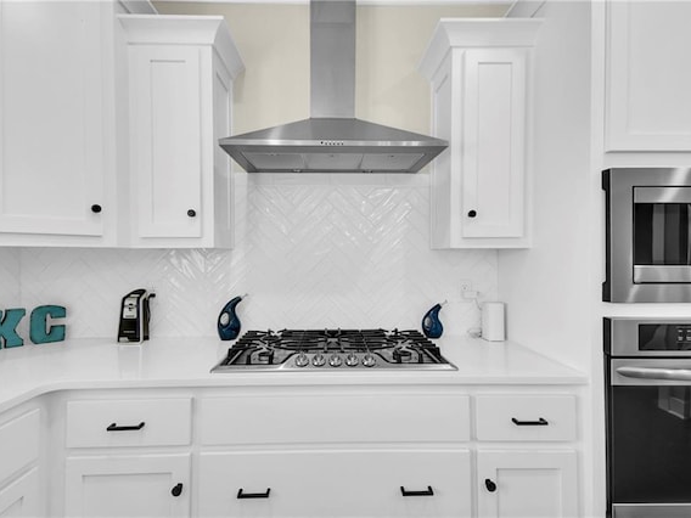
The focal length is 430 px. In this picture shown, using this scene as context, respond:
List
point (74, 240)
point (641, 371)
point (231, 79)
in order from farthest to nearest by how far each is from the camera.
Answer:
point (231, 79)
point (74, 240)
point (641, 371)

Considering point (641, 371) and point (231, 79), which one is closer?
point (641, 371)

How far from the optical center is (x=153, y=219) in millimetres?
1860

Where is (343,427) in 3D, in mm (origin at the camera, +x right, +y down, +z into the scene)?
(-7, 589, 1506)

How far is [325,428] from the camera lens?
1.50 meters

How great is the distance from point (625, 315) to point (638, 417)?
0.34 m

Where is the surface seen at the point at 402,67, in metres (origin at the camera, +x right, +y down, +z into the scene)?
(0.30, -1.02, 2.29)

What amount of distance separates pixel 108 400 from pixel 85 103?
115 centimetres

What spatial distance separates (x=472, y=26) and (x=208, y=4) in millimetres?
1364

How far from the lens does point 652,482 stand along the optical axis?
1447 mm

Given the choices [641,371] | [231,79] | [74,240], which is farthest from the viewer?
[231,79]

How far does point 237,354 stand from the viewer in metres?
1.73

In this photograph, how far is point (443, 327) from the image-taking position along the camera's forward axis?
2.26m

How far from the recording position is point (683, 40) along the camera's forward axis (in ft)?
4.73

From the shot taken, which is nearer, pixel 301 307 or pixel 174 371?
pixel 174 371

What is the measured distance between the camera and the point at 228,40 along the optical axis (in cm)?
195

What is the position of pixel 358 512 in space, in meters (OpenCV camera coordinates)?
(0.04, 0.88, 1.49)

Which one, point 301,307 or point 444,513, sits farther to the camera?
point 301,307

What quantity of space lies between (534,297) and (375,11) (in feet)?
5.49

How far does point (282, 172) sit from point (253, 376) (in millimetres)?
1100

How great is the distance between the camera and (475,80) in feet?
6.13

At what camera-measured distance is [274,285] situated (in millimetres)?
2244

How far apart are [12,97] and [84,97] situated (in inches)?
9.6
